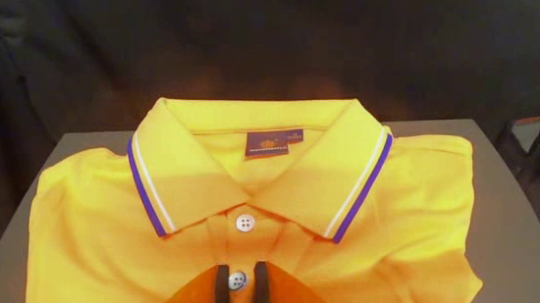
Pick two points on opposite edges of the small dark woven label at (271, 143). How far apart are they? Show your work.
True size ≈ 4.0 cm
Edge pixels: (246, 145), (302, 141)
Apparent size = √((302 - 246)² + (145 - 141)²) = 56 px
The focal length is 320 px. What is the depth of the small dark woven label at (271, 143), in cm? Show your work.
Depth = focal length · true size / apparent size = 320 · 4.0 / 56 = 22.9 cm
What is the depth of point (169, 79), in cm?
67.2
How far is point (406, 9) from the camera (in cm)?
54.2
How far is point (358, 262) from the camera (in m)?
0.14
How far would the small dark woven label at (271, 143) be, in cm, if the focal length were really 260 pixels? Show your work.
Depth = focal length · true size / apparent size = 260 · 4.0 / 56 = 18.6 cm
